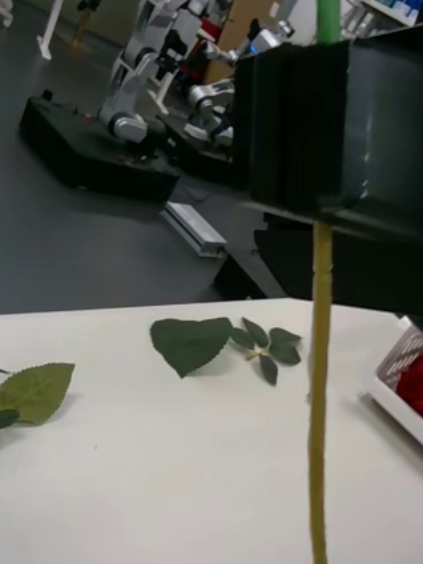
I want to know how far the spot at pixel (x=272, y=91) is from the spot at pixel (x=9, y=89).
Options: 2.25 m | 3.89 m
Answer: 3.89 m
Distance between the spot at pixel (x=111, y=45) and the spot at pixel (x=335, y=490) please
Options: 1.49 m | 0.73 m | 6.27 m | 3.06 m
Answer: 6.27 m
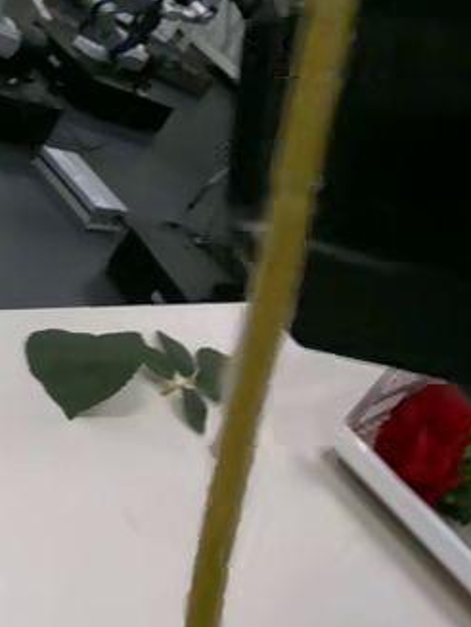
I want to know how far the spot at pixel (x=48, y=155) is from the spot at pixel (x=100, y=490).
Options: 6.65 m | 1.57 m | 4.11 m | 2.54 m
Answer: 2.54 m
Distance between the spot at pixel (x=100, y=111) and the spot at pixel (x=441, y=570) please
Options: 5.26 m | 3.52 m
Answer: 3.52 m
